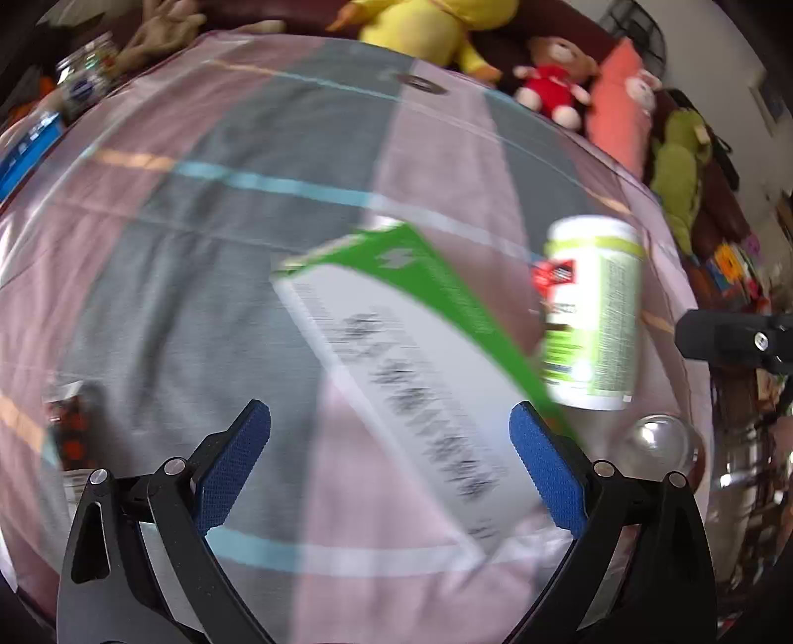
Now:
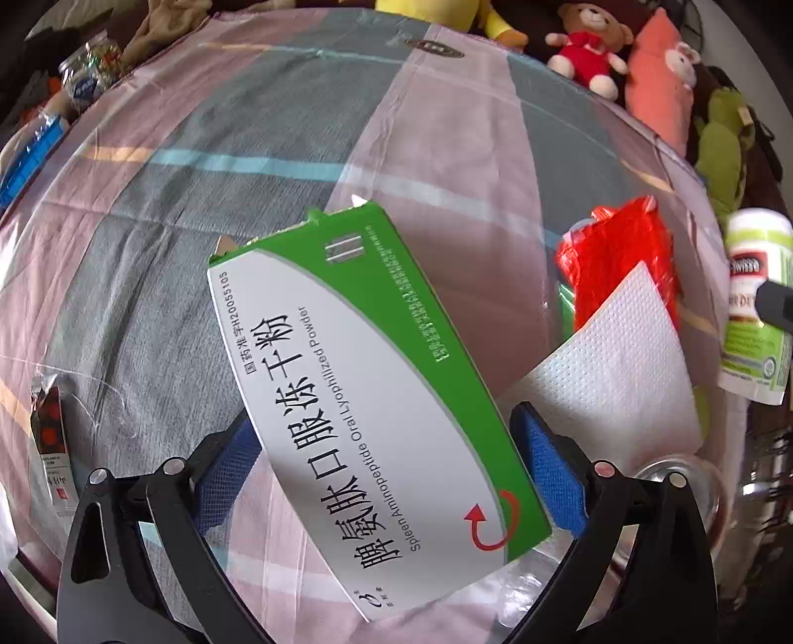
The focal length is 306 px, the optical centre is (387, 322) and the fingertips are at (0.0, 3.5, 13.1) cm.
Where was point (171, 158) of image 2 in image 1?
[198, 171]
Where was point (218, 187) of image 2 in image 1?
[255, 203]
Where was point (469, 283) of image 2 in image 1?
[478, 295]
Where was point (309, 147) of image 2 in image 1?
[334, 174]
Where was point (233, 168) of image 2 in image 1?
[266, 187]
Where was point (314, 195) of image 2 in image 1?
[347, 218]
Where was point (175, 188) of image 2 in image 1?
[209, 200]
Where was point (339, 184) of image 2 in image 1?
[367, 210]
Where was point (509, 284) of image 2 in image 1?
[507, 298]
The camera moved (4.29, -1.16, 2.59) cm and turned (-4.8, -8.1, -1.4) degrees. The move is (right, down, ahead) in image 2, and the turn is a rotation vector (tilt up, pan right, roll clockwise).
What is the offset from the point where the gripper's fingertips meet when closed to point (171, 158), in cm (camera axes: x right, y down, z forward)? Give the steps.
Same point in image 1: (198, 171)
Lens distortion: too large to triangulate
Estimated depth ≈ 15.4 cm
Right of the camera ≈ -15.5 cm
Down from the camera ≈ -11.7 cm
From the fingertips = (right, down, depth) - fingertips = (-15.5, -11.7, 15.4) - (0.0, 3.5, 13.1) = (-15.5, -15.2, 2.3) cm
Between the fingers? no
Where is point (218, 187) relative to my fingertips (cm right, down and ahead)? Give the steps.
Same point in image 1: (255, 203)
Lens distortion: too large to triangulate
Estimated depth ≈ 15.0 cm
Right of the camera ≈ -10.1 cm
Down from the camera ≈ -8.1 cm
From the fingertips = (right, down, depth) - fingertips = (-10.1, -8.1, 15.0) - (0.0, 3.5, 13.1) = (-10.1, -11.6, 1.9) cm
Between the fingers? no
